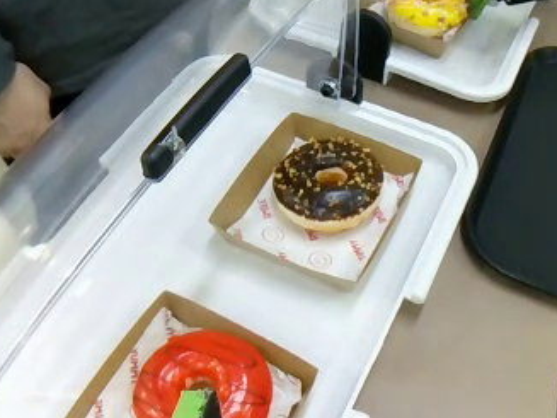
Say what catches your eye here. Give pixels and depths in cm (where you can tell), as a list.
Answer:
- desk (493, 388): 42.7 cm
- red donut (200, 379)

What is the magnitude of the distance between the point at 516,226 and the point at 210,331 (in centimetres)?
28.3

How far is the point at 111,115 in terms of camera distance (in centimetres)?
50.7

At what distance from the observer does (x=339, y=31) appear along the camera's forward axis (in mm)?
602

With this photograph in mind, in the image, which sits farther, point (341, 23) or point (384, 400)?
point (341, 23)

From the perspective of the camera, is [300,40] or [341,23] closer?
[341,23]

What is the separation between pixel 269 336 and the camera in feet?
1.49

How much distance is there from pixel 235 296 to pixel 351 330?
3.67 inches

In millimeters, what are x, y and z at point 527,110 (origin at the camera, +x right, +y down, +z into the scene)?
(260, -105, 608)

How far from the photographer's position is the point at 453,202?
0.51 m

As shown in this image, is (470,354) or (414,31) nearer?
(470,354)

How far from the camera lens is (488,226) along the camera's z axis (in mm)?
519

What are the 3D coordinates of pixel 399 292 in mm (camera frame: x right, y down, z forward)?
(93, 65, 471)

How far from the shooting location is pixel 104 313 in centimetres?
47.0

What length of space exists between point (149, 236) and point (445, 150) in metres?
0.28

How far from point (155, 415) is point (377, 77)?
407 mm

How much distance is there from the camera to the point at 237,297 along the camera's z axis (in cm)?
47.4

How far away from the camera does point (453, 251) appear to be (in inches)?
19.80
